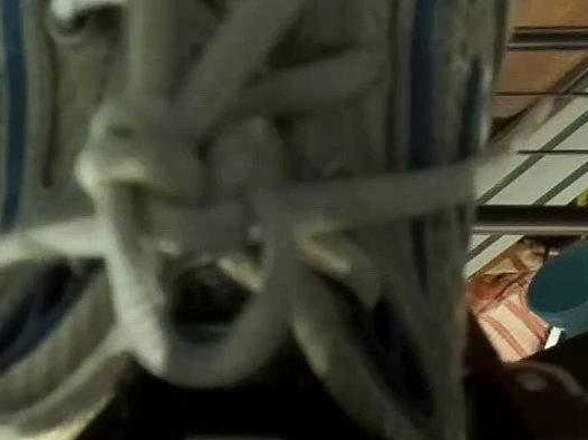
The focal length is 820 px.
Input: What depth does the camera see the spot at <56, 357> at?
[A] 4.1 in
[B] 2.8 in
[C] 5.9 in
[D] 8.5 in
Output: A
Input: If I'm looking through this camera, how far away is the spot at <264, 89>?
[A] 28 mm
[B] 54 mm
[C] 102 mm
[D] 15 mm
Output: C
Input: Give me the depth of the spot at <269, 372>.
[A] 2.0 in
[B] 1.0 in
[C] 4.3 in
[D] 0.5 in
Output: C
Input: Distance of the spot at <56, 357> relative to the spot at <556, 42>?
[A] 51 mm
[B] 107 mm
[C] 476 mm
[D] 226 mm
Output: C
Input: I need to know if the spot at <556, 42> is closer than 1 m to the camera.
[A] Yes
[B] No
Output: A
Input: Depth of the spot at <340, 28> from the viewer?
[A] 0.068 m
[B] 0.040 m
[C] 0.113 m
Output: C
